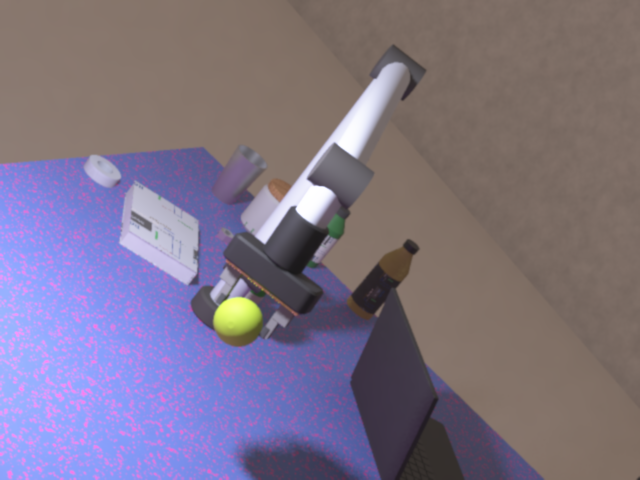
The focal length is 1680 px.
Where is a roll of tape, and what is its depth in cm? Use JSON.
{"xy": [102, 171], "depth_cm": 284.5}
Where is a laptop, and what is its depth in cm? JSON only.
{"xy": [400, 403], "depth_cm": 264.1}
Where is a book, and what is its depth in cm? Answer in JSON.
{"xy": [160, 233], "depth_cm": 277.2}
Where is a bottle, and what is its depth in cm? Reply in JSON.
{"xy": [382, 280], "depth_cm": 310.0}
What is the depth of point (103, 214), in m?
2.761
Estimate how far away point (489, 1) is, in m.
7.030
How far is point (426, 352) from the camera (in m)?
5.380
